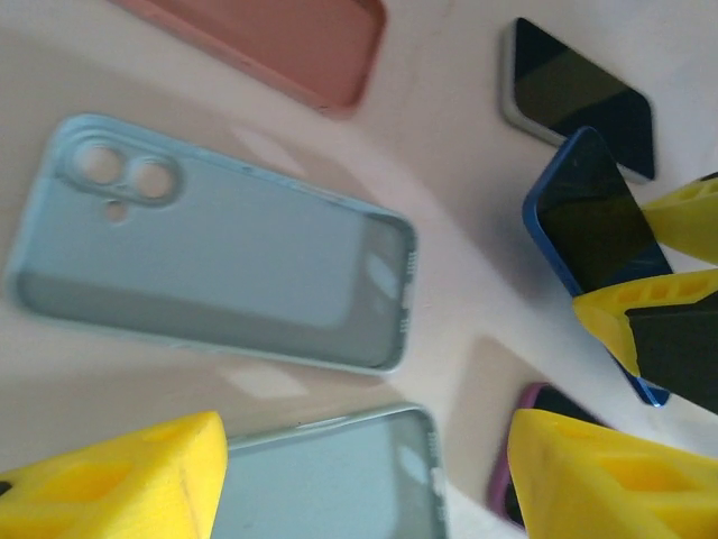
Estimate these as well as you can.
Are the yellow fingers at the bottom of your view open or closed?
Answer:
They are open, with a wide gap between them.
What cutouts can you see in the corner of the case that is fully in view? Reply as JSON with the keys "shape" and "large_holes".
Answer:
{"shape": "round", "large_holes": 2}
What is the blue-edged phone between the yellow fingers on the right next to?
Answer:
It is next to another phone with a black screen and a pale edge.
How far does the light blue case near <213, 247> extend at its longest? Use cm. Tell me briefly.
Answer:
It measures roughly 16cm.
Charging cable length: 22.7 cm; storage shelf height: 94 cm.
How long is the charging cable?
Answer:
The charging cable is 22.7 cm long.
